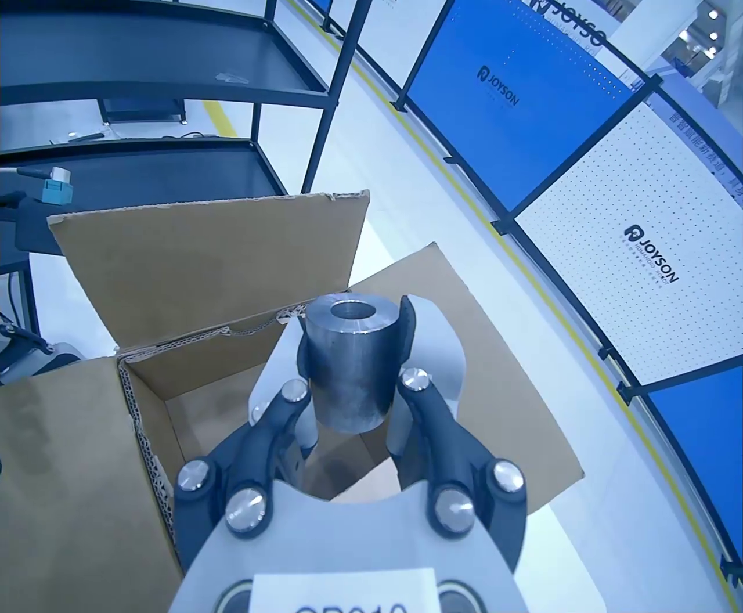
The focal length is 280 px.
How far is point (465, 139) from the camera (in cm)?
219.0
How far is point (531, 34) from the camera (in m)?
1.599
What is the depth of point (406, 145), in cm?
223.4
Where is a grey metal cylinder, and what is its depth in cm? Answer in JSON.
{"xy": [352, 331], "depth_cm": 9.5}
